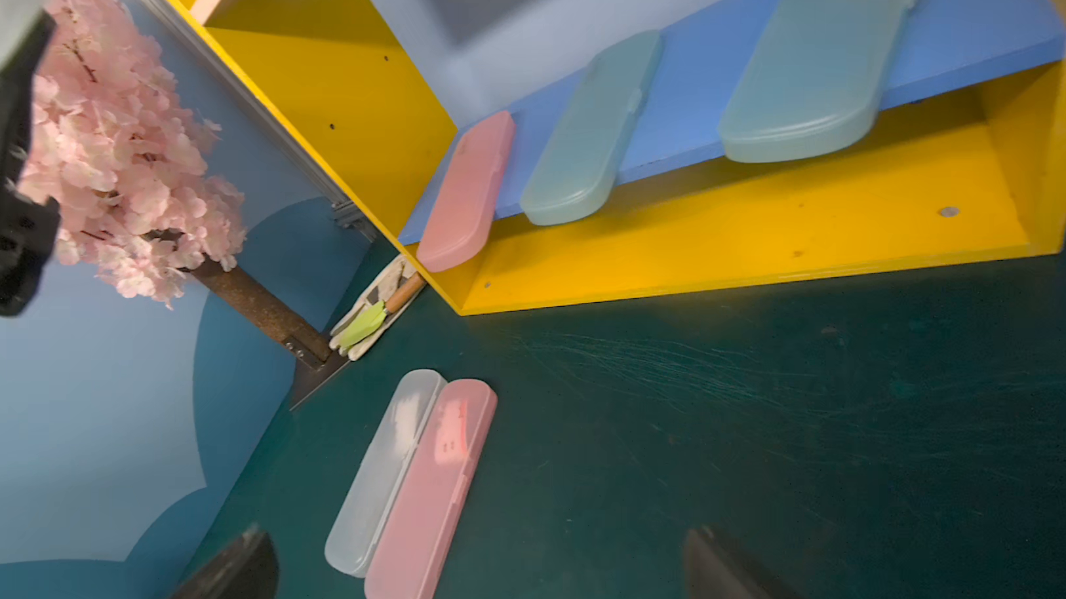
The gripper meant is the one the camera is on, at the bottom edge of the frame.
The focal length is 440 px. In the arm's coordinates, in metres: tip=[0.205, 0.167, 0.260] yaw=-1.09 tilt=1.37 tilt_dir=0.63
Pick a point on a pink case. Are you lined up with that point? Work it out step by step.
Pink case: at (431, 499)
Where the gripper would land if it went straight down: below the image
Offset right in the image ~ -0.218 m
Offset up in the image ~ 0.178 m
Image right, in the arm's axes = (cos(yaw), sin(yaw)) = (cos(-1.09), sin(-1.09)) = (0.462, -0.887)
Image up, in the arm's axes = (-sin(yaw), cos(yaw)) = (0.887, 0.462)
Move = offset right * image right + offset up * image up = -0.218 * (0.462, -0.887) + 0.178 * (0.887, 0.462) = (0.057, 0.276) m
New position = tip + move = (0.205, 0.167) + (0.057, 0.276) = (0.262, 0.443) m
Distance to move = sqrt(0.057**2 + 0.276**2) = 0.282 m
Lined up (within 0.02 m)? 0.282 >= 0.02, so no
